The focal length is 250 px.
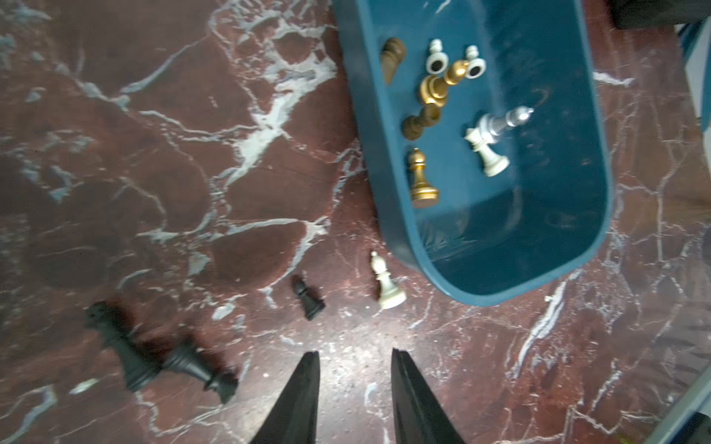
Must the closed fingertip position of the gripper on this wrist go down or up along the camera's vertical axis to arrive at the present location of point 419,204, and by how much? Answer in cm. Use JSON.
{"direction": "up", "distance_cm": 6.1}

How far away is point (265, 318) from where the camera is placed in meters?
0.162

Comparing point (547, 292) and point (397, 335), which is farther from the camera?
point (547, 292)

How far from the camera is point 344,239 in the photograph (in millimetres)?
181

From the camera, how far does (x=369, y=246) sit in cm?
18.6

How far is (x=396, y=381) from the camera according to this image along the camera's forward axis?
3.40 inches

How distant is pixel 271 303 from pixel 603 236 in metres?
0.228

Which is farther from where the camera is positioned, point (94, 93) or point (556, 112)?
point (556, 112)

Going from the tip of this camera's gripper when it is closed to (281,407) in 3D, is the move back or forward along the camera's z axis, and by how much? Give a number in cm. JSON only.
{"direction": "back", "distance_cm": 2.9}

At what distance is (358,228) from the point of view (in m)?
0.184

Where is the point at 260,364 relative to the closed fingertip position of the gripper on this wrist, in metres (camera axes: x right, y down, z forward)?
(-0.061, 0.037, 0.065)

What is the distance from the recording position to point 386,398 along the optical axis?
18.6 cm

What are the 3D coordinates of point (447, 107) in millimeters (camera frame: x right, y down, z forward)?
(78, -89, 209)

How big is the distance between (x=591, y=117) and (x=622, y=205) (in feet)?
0.585

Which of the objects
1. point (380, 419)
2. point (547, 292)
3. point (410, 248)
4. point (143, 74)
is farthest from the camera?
point (547, 292)

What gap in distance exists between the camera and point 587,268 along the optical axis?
0.857 feet

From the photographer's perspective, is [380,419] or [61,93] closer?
[61,93]

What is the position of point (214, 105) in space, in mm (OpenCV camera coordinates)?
(-89, -68, 158)

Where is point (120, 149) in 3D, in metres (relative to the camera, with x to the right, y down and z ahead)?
(-0.134, -0.038, 0.142)

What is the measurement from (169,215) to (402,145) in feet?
0.536

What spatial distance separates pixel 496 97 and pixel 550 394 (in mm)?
267

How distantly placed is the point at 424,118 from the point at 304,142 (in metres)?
0.085

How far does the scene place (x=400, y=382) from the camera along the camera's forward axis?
0.079m

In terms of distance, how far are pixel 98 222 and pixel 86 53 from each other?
89mm

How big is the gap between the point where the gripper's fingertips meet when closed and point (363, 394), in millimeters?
109

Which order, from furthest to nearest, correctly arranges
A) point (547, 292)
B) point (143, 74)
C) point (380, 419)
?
point (547, 292) → point (380, 419) → point (143, 74)

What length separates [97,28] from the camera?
0.462ft
